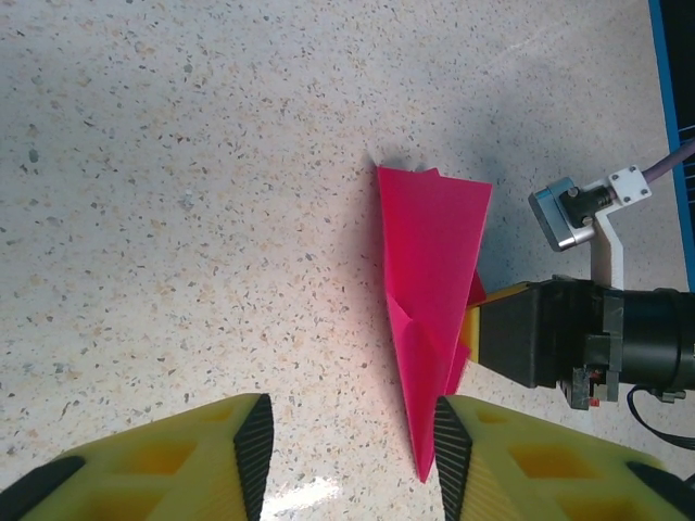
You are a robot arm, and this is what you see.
Of the pair the spot at 226,493 and the spot at 406,479, the one farther out is the spot at 406,479.
The vector from the spot at 220,392 to the spot at 645,30 has a length of 72.4 centimetres.
The actual distance between the spot at 496,321 and the spot at 250,21 is close to 22.8 centimetres.
The direct distance between the spot at 0,137 and the spot at 406,479 works out to 27.7 centimetres.
Of the spot at 0,137 and the spot at 496,321, nearest the camera position is the spot at 0,137.
From the camera's viewpoint, the farther of the spot at 645,30 and the spot at 250,21 is the spot at 645,30.
